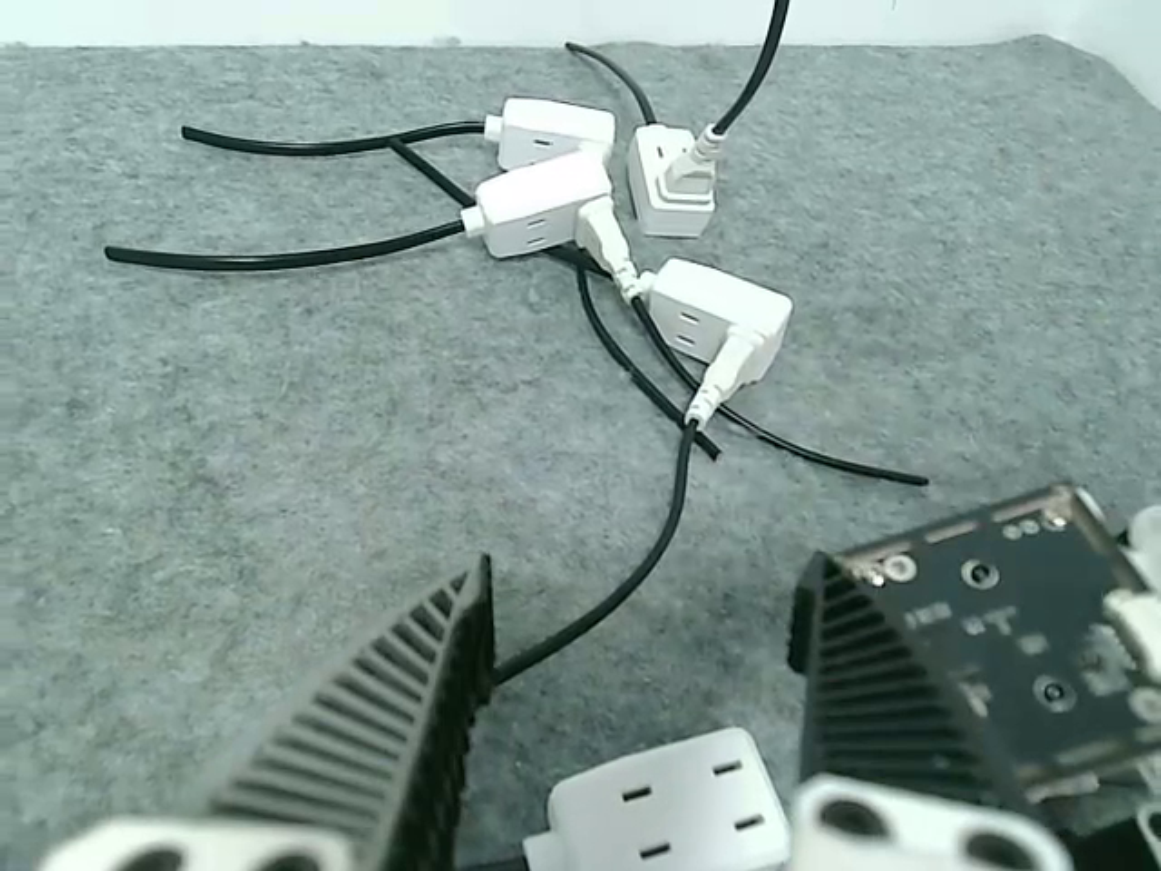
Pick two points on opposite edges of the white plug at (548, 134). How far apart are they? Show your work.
Physical span ≈ 5.8 cm
Endpoints: (485, 134), (614, 134)
Span in pixels = 614 − 485 = 129 px
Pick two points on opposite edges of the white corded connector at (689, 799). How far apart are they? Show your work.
Physical span ≈ 5.0 cm
Endpoints: (550, 799), (777, 799)
Span in pixels = 777 − 550 = 227 px
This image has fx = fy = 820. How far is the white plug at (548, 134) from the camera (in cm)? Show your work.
Depth = focal length × physical span / span in pixels = 820 × 5.8 / 129 = 36.9 cm
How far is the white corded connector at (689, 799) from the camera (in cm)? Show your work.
Depth = focal length × physical span / span in pixels = 820 × 5.0 / 227 = 18.1 cm
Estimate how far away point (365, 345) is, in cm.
28.2
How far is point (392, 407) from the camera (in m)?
0.265
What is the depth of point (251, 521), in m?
0.228
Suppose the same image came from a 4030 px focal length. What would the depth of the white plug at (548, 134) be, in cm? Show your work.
Depth = focal length × physical span / span in pixels = 4030 × 5.8 / 129 = 181.2 cm
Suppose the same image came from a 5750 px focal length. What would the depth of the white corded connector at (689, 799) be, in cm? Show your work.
Depth = focal length × physical span / span in pixels = 5750 × 5.0 / 227 = 126.7 cm
